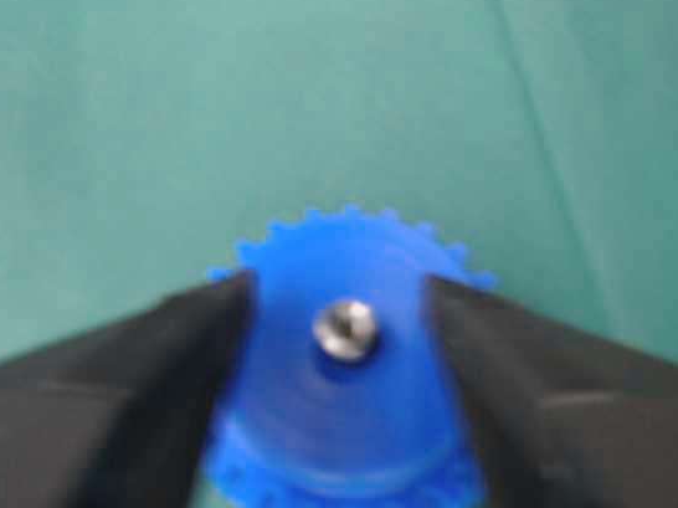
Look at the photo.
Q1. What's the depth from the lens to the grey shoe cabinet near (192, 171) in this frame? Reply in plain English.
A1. The camera can't see the grey shoe cabinet from here.

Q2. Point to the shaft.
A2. (345, 328)

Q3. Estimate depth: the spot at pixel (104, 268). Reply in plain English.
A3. Close to 222mm.

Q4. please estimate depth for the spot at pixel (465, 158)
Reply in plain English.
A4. Around 238mm.

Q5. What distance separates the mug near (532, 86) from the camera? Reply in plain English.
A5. I don't see any mug in this image.

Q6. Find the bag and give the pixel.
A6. The camera can't see the bag from here.

